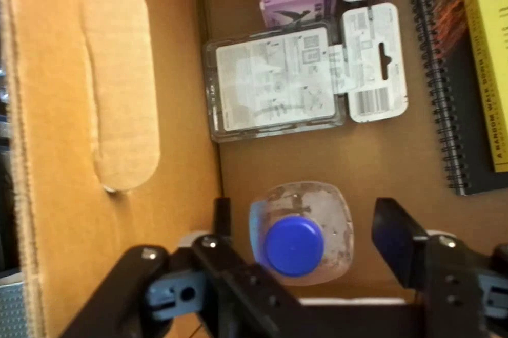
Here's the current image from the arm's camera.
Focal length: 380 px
Of the spiral notebook and the blue cap, the one sitting further away is the spiral notebook.
To fit around the blue cap, the fingers should spread 3.0 cm.
